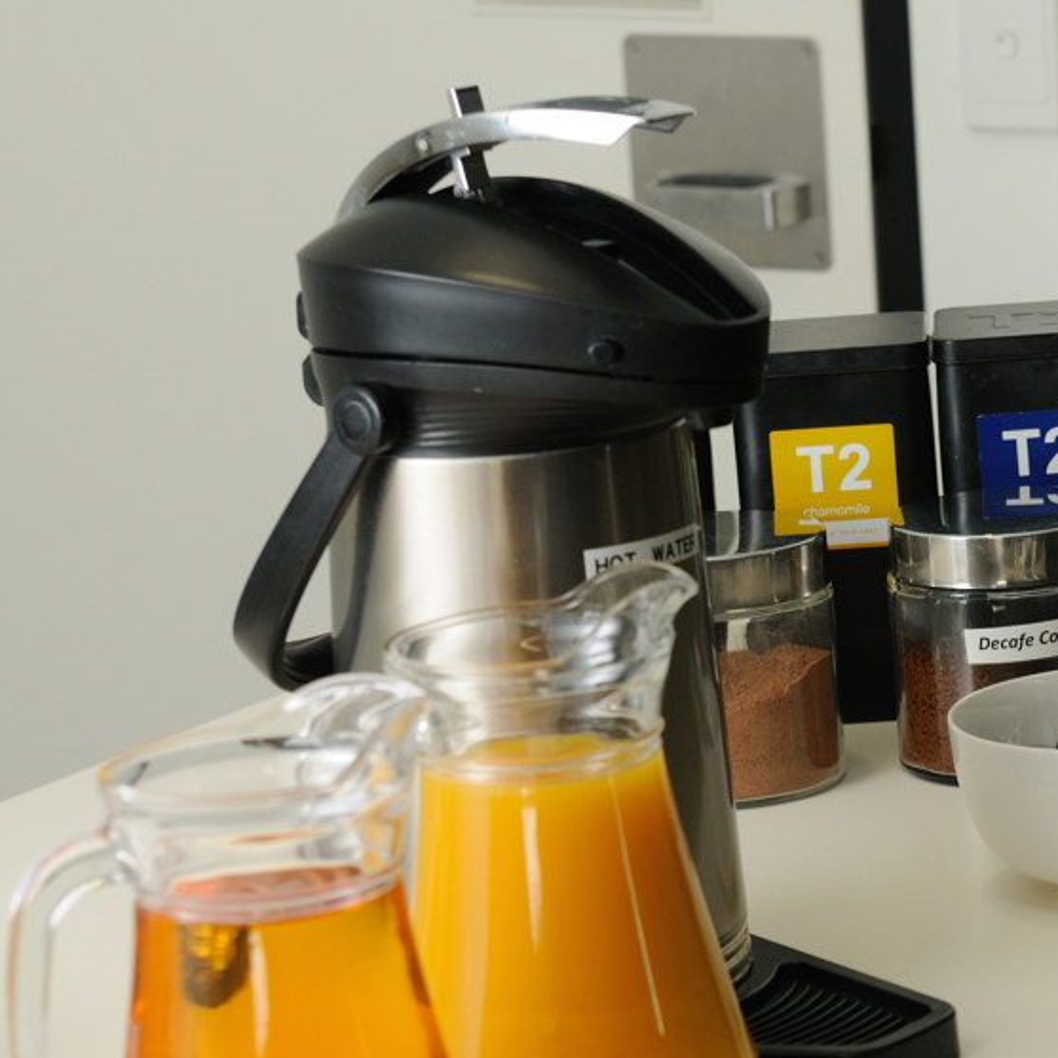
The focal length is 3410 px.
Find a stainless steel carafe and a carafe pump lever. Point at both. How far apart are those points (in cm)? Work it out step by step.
Stainless steel carafe: pixel (517, 416), depth ≈ 128.1 cm
Carafe pump lever: pixel (496, 130), depth ≈ 125.4 cm
Difference across the image ≈ 10.4 cm
Depth difference = 128.1 - 125.4 = 2.7 cm
Straight-line distance = sqrt(difference across the image^2 + depth difference^2) = sqrt(10.4^2 + 2.7^2) = 10.7 cm
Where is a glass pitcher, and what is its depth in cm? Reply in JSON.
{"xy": [568, 887], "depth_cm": 113.9}
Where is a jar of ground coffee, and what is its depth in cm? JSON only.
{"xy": [1000, 601], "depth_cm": 155.5}
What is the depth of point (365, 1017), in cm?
105.0
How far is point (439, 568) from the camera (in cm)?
129.8
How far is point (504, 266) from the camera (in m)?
1.239
